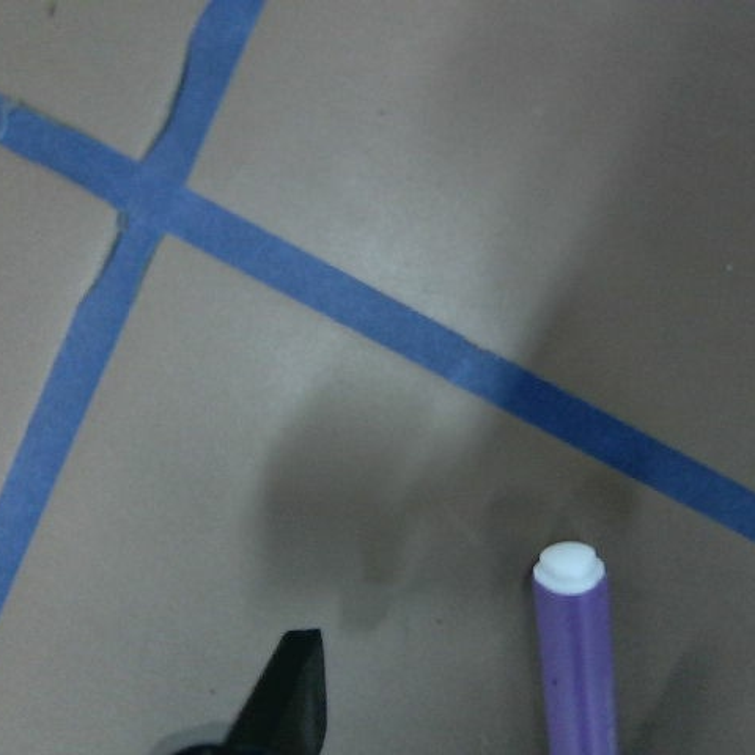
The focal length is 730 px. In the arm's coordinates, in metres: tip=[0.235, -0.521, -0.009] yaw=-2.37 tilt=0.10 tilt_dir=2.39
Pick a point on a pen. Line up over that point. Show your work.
Pen: pixel (576, 651)
Going straight down, the gripper lands at: (542, 641)
Gap right in the picture ≈ 0.007 m
Gap up in the picture ≈ 0.000 m
Picture right, in the arm's axes = (cos(yaw), sin(yaw)) = (cos(-2.37), sin(-2.37)) = (-0.717, -0.697)
Picture up, in the arm's axes = (-sin(yaw), cos(yaw)) = (0.697, -0.717)
Move = gap right × picture right + gap up × picture up = 0.007 × (-0.717, -0.697) + 0.000 × (0.697, -0.717) = (-0.005, -0.005) m
Target = tip + move = (0.235, -0.521) + (-0.005, -0.005) = (0.230, -0.526) m
Distance to move = √((-0.005)² + (-0.005)²) = 0.007 m
Lined up before moving (within 0.02 m)? 0.007 < 0.02, so yes
